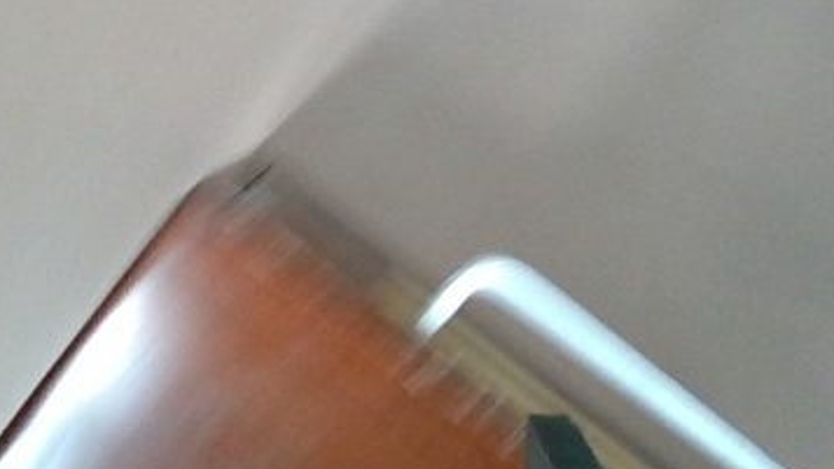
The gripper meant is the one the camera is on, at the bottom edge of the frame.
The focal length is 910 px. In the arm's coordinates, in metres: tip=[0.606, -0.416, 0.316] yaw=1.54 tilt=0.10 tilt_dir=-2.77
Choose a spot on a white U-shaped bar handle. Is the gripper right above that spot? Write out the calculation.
White U-shaped bar handle: at (559, 344)
Going straight down, the gripper lands at: (295, 326)
Error right in the image ≈ 0.103 m
Error up in the image ≈ -0.033 m
Image right, in the arm's axes = (cos(yaw), sin(yaw)) = (cos(1.54), sin(1.54)) = (0.031, 1.000)
Image up, in the arm's axes = (-sin(yaw), cos(yaw)) = (-1.000, 0.031)
Move = error right · image right + error up · image up = 0.103 · (0.031, 1.000) + (-0.033) · (-1.000, 0.031) = (0.036, 0.102) m
Target = tip + move = (0.606, -0.416) + (0.036, 0.102) = (0.642, -0.314) m
Length of the move = √(0.036² + 0.102²) = 0.108 m
Lined up (within 0.02 m)? 0.108 ≥ 0.02, so no
